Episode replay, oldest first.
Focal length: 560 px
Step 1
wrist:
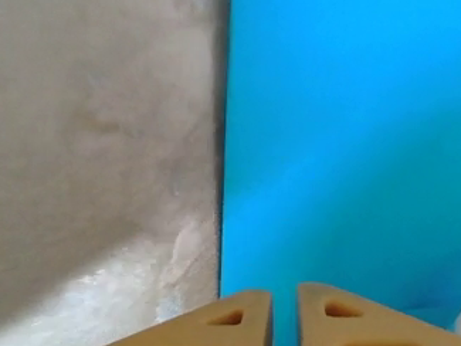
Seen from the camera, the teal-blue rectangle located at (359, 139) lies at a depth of 12.9 cm.
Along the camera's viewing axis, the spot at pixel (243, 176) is 11.2 cm out.
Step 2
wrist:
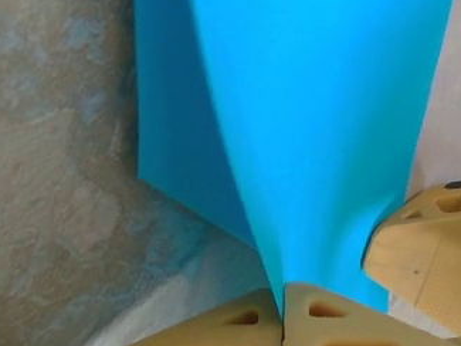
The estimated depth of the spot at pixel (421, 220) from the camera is 15.6 cm.
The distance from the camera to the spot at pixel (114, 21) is 7.3 cm.
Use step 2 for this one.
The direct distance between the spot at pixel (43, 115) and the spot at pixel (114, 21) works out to 1.5 cm.
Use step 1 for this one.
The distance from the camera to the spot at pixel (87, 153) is 9.2 cm.
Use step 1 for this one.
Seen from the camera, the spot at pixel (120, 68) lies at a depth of 8.9 cm.
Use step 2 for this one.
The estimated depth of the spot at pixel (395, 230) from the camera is 15.6 cm.
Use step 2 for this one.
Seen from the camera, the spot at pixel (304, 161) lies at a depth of 11.8 cm.
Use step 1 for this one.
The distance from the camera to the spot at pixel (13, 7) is 7.7 cm.
